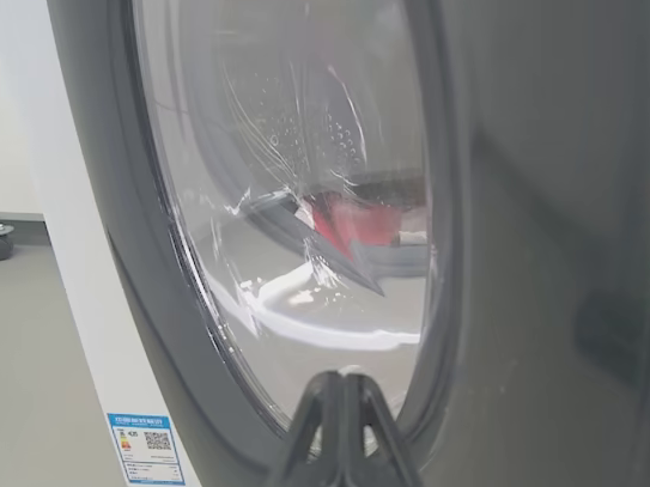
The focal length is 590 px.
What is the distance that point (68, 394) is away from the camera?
72.1cm

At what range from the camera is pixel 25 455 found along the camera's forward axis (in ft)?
2.050

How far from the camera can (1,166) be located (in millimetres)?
1023

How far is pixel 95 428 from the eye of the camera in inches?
26.39
